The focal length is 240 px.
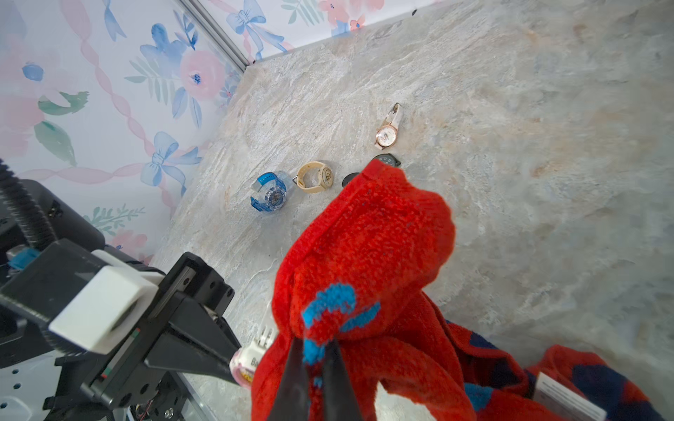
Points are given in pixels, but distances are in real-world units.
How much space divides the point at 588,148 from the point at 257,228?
450 mm

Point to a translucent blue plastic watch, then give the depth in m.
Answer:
(268, 193), 0.411 m

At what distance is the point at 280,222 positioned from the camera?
1.379ft

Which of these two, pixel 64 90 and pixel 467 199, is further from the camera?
pixel 64 90

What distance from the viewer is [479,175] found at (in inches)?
10.95

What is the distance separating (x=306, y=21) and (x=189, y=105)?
16.00 inches

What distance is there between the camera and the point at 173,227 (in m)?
0.617

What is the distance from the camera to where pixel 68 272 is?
108 millimetres

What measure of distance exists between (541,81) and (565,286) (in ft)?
0.728

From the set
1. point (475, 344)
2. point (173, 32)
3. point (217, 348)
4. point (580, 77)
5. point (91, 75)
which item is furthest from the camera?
point (173, 32)

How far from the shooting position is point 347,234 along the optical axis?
0.085 meters

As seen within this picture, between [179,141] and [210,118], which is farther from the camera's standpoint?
[210,118]

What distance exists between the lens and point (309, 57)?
0.578 metres

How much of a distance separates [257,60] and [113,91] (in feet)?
1.273

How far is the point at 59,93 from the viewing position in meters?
0.499

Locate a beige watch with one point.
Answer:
[315,176]

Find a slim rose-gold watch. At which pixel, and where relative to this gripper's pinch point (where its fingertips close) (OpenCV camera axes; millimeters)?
(387, 133), offset (96, -157, 254)

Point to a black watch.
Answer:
(387, 160)

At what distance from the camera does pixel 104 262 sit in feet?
0.383

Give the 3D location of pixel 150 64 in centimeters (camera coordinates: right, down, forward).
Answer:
(-44.8, -35.7, 61.8)

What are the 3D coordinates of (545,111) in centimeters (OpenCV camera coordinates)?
(25.2, -10.4, 26.6)
